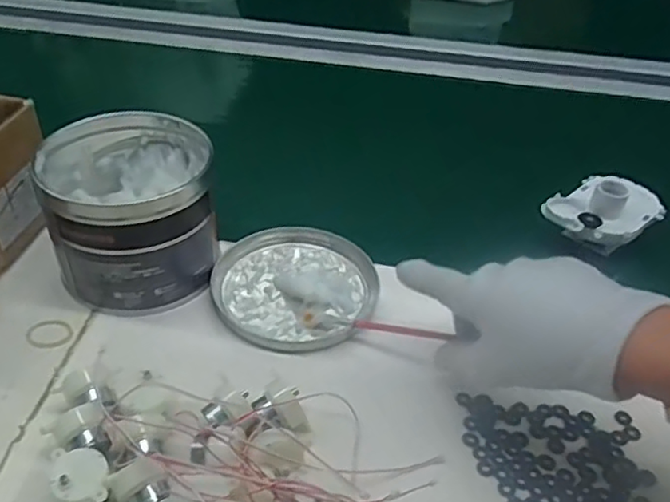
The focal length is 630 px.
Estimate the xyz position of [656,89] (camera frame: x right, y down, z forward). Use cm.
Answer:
(42.5, -21.2, 88.6)

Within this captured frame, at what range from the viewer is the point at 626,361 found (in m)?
0.33

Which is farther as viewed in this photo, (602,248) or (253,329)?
(602,248)

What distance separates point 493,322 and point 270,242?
0.745 feet

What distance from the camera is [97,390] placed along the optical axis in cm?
38.4

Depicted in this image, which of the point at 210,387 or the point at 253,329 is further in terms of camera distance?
the point at 253,329

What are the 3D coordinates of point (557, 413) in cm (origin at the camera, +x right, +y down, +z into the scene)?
(14.7, 10.9, 42.2)

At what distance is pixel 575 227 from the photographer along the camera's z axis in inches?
21.27

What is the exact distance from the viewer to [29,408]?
391mm

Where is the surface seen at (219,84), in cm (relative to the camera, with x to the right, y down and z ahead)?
(-31.4, -44.0, 168.4)

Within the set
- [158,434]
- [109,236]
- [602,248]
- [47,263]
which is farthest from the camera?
[602,248]

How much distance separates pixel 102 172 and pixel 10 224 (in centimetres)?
8.4

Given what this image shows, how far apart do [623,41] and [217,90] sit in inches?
37.90

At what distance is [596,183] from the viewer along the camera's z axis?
0.57m

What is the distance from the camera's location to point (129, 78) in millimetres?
1708

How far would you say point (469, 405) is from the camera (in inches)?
16.66

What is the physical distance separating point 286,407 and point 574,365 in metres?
0.17

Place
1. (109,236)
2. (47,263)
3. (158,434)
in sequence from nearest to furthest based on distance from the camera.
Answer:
(158,434) < (109,236) < (47,263)

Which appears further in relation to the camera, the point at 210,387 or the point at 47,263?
the point at 47,263

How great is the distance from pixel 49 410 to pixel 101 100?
4.990 feet

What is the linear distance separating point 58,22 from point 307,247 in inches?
23.29

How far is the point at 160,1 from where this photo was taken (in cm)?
114.3

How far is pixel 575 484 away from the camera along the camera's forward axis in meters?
0.38
